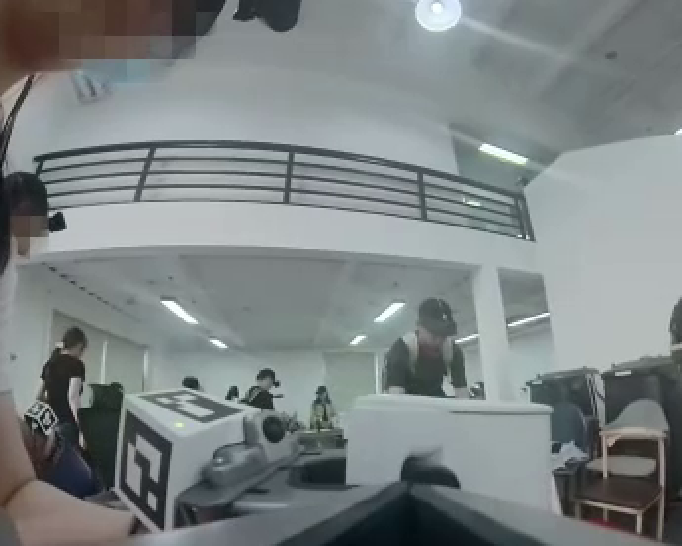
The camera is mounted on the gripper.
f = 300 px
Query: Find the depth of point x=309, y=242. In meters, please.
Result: 2.750
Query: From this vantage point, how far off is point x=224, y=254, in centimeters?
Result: 277.3
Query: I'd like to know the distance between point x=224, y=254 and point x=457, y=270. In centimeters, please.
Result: 227.4
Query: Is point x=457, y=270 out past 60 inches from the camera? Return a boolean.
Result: true
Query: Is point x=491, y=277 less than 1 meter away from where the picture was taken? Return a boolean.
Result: false
